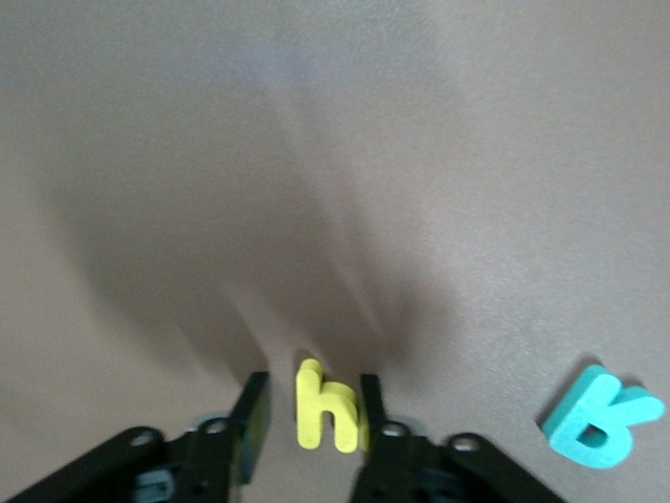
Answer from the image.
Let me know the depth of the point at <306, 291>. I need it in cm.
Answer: 15.0
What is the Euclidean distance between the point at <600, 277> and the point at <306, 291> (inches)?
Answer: 4.0
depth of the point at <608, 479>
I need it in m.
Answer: 0.151
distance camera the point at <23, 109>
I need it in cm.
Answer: 14.9
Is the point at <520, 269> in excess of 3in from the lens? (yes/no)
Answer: yes
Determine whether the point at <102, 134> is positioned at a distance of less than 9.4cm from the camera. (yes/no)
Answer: no
